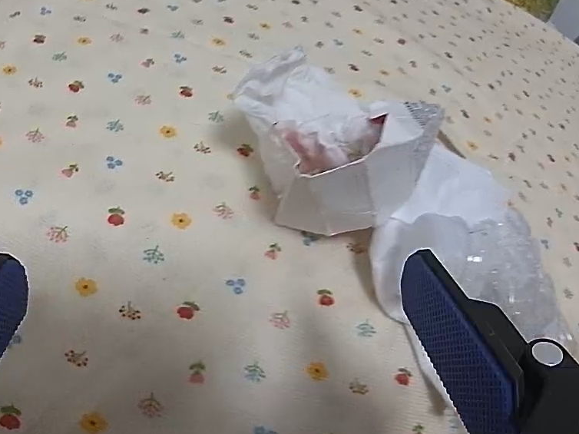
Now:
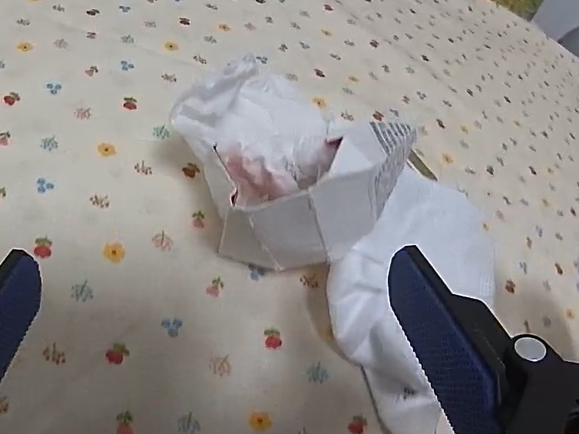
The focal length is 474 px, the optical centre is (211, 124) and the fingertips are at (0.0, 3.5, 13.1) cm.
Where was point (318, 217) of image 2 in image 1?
[369, 183]
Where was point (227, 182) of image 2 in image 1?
[286, 154]
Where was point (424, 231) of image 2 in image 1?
[455, 204]
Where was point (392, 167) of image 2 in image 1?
[427, 141]
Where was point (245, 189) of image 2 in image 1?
[301, 160]
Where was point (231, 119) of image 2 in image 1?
[280, 104]
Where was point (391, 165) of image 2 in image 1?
[427, 139]
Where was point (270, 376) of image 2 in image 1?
[325, 331]
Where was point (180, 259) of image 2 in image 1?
[240, 227]
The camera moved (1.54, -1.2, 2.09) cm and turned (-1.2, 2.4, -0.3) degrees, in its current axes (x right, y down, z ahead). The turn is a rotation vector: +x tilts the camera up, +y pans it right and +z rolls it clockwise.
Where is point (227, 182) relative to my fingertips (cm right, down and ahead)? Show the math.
In image 1: (286, 154)
Lens distortion: small
With the camera's turn undone = (286, 154) rotated by (1.2, -2.4, 0.3) degrees = (266, 144)
Parallax in x = 266 - 227 = 39 px
Pixels from centre = 266 - 211 = 55 px
Depth = (focal length * move right - pixels from centre * move ahead) / parallax = (474 * 1.54 - 55 * 2.09) / 39 = (729.96 - 114.95) / 39 = 615.01 / 39 = 15.8 cm
Right of the camera = (x - centre x) * depth / focal length = (227 - 211) * 15.8 / 474 = 0.5 cm
Down from the camera = (y - centre y) * depth / focal length = (182 - 124) * 15.8 / 474 = 1.9 cm
Offset = (right, down, depth) - fingertips = (0.5, 1.9, 15.8) - (0.0, 3.5, 13.1) = (0.5, -1.6, 2.7) cm
Would the fingertips close on that exact spot? no
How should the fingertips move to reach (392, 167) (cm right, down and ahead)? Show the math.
In image 1: (427, 141)
Lens distortion: noticeable, but triangulation still works here
With the camera's turn undone = (427, 141) rotated by (1.2, -2.4, 0.3) degrees = (403, 132)
Parallax in y = 132 - 167 = -35 px
Pixels from centre = 132 - 124 = 8 px
Depth = (focal length * move down - pixels from centre * move ahead) / parallax = (474 * (-1.2) - 8 * 2.09) / (-35) = (-568.8 - 16.72) / (-35) = -585.52 / (-35) = 16.7 cm
Right of the camera ~ 6.7 cm
Down from the camera ~ 1.6 cm
Offset = (right, down, depth) - fingertips = (6.7, 1.6, 16.7) - (0.0, 3.5, 13.1) = (6.7, -1.9, 3.6) cm
Would the fingertips close on that exact spot? no
